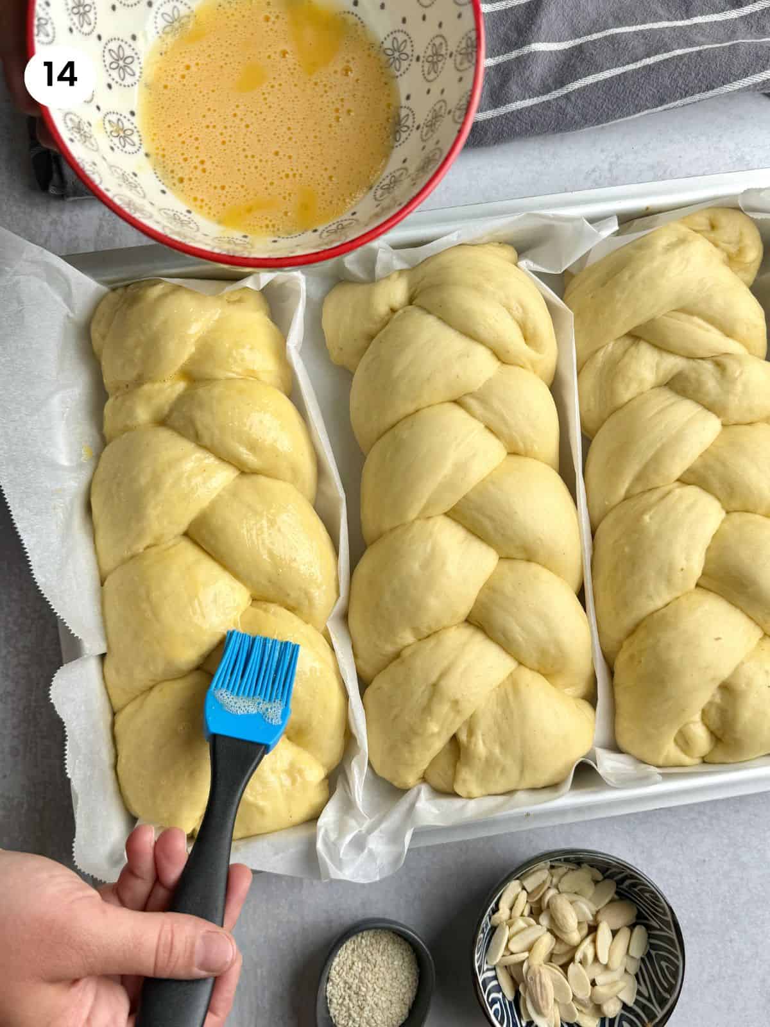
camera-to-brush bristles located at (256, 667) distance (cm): 62.9
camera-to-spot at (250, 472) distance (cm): 66.8
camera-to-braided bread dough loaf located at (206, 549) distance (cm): 65.6
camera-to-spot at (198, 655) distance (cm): 64.5
